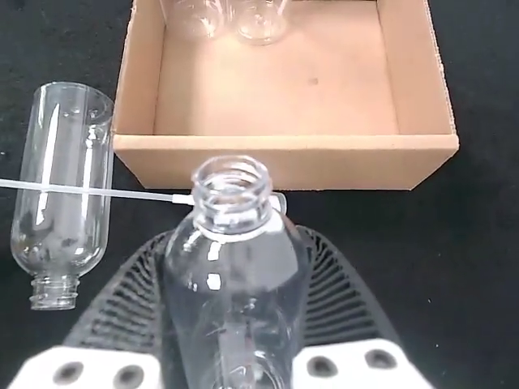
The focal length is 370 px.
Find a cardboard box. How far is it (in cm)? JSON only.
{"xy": [341, 104], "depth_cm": 23.1}
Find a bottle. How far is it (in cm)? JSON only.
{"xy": [60, 228], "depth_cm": 17.3}
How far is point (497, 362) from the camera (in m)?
0.18
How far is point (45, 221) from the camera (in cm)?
17.2
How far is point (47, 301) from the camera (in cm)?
16.7
